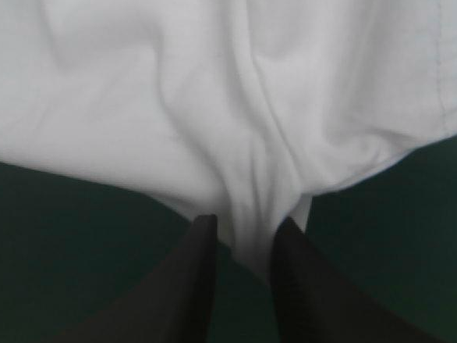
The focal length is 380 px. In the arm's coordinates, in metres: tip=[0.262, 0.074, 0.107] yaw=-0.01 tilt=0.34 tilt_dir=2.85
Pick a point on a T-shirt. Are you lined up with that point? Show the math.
T-shirt: pixel (247, 168)
Spot straight below the gripper: (244, 242)
Error right in the picture ≈ -0.001 m
Error up in the picture ≈ 0.022 m
Picture right, in the arm's axes = (cos(yaw), sin(yaw)) = (cos(-0.01), sin(-0.01)) = (1.000, -0.010)
Picture up, in the arm's axes = (-sin(yaw), cos(yaw)) = (0.010, 1.000)
Move = error right * picture right + error up * picture up = -0.001 * (1.000, -0.010) + 0.022 * (0.010, 1.000) = (-0.001, 0.022) m
Goal = tip + move = (0.262, 0.074) + (-0.001, 0.022) = (0.261, 0.096) m
Length of the move = sqrt((-0.001)^2 + 0.022^2) = 0.022 m
Lined up (within 0.02 m)? 0.022 >= 0.02, so no
